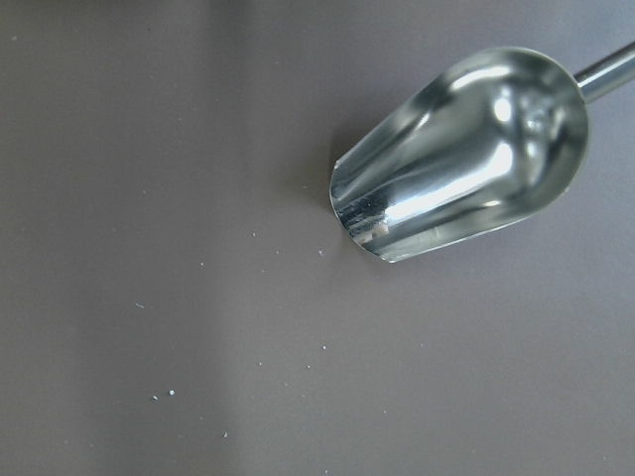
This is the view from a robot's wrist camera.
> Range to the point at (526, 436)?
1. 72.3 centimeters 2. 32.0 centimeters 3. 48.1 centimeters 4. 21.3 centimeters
2. 32.0 centimeters
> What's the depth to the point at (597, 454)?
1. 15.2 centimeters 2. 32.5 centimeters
2. 32.5 centimeters
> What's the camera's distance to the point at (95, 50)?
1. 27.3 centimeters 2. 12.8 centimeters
1. 27.3 centimeters
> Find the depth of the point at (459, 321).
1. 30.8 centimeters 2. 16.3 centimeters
1. 30.8 centimeters
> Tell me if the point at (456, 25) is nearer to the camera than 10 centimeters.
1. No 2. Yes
1. No
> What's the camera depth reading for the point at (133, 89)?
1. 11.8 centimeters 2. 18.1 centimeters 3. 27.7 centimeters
3. 27.7 centimeters
